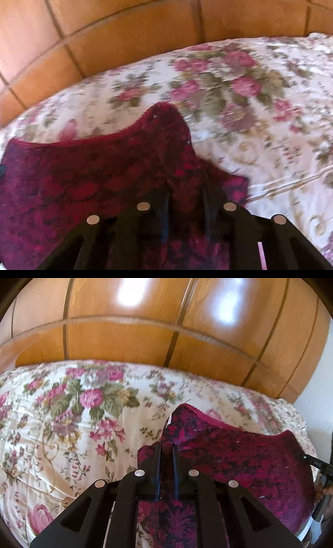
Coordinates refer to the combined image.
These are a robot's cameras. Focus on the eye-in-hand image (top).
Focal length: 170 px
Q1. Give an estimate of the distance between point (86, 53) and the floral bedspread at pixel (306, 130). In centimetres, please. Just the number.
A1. 55.2

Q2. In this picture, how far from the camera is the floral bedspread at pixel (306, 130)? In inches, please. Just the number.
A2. 7.1

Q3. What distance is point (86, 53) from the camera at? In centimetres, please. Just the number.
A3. 41.6

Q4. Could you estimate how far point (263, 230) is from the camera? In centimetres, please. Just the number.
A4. 6.1

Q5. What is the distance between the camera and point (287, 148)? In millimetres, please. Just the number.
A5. 172

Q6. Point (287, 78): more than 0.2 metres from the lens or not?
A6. yes

